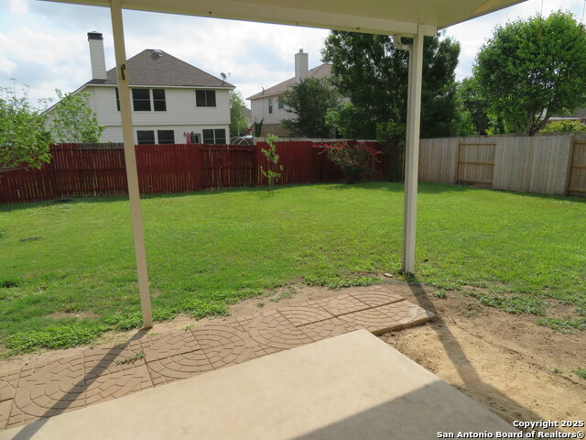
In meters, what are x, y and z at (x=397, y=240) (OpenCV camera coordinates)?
(1.82, 0.36, 6.61)

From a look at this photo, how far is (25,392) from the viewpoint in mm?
2594

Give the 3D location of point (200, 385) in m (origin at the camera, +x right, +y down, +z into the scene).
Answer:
(-0.63, 1.13, 2.61)

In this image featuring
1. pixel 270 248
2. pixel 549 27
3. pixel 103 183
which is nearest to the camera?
pixel 270 248

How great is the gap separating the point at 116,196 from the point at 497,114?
18977mm

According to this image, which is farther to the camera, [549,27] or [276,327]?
[549,27]

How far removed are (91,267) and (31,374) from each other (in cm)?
278

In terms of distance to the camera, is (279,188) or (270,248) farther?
(279,188)

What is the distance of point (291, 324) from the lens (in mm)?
3545

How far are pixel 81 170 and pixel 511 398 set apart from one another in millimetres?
13903

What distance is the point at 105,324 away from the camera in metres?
3.66

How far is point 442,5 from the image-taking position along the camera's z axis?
11.7 feet

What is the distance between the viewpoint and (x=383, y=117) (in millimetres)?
20656

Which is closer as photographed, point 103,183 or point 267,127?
point 103,183

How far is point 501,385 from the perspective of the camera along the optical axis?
8.71ft

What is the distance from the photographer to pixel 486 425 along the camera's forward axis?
2.18 metres

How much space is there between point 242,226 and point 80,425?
228 inches

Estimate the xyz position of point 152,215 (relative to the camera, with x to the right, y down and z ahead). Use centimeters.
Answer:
(-348, -10, 942)

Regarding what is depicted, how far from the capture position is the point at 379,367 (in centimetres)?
281

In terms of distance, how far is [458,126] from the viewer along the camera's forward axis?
20.1 meters

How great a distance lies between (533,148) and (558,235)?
267 inches

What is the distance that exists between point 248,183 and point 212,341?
1229 cm

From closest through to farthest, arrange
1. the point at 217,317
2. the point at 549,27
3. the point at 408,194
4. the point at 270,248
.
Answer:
the point at 217,317, the point at 408,194, the point at 270,248, the point at 549,27
